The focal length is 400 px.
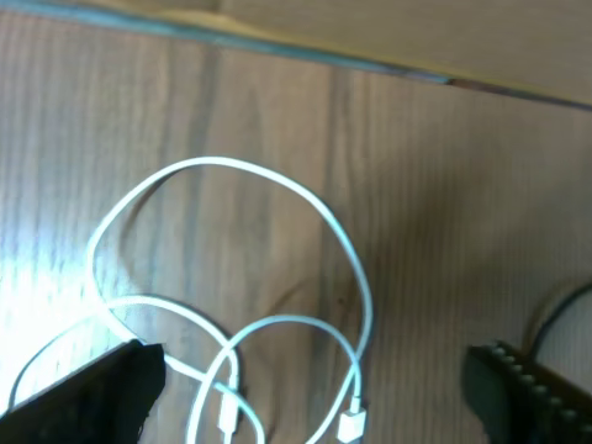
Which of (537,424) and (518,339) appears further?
(518,339)

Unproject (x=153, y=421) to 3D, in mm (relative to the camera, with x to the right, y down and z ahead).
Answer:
(-67, 93, 191)

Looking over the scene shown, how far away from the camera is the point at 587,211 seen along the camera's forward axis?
252 mm

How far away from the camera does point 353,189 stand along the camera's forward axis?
0.220m

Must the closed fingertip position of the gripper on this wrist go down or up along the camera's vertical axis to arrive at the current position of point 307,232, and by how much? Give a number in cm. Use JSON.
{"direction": "up", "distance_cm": 2.8}

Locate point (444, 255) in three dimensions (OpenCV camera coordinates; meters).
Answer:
(0.086, 0.020, 0.228)

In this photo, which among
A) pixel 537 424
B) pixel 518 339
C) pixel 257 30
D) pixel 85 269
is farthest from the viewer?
pixel 518 339

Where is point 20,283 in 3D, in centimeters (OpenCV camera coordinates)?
(-12.3, 2.7, 18.5)

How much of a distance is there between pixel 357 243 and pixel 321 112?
0.075 m

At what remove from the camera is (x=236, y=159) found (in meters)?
0.209

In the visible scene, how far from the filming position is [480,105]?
242 millimetres

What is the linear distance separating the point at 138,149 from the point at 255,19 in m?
0.089

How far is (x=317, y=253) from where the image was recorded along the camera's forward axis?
0.213 meters

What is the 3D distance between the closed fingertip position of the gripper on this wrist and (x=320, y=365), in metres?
0.120

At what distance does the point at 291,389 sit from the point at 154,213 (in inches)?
4.38

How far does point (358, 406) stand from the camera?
0.209m

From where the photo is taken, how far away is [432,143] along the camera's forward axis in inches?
9.18

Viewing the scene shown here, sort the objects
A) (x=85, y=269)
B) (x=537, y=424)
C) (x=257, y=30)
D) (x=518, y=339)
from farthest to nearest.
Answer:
(x=518, y=339) > (x=257, y=30) > (x=85, y=269) > (x=537, y=424)

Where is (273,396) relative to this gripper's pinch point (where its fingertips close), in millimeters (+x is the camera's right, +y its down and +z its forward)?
(-16, 54, 107)

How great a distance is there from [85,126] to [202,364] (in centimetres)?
12.8

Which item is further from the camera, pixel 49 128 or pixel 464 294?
pixel 464 294

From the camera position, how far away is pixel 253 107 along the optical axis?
0.213 metres

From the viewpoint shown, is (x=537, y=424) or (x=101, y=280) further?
(x=101, y=280)

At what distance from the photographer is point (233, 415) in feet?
0.647

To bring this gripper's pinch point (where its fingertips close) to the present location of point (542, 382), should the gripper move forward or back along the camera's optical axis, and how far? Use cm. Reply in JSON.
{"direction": "back", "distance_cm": 2.4}

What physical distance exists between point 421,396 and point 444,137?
0.149 m

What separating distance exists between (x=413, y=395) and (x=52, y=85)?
242 mm
